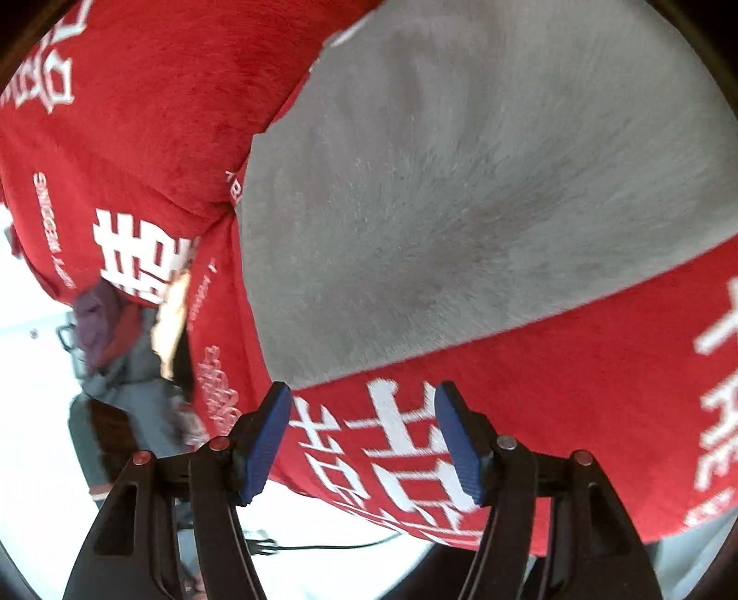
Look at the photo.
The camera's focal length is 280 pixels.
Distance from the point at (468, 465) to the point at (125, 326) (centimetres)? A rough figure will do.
Roughly 87 cm.
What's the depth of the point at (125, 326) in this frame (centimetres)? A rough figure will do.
Roughly 59 cm.
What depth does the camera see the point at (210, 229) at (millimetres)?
Roughly 481 mm.
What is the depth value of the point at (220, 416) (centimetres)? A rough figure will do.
Roughly 50 cm.
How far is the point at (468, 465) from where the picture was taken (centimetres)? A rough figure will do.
Roughly 7 cm.
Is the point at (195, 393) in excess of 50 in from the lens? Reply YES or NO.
NO.
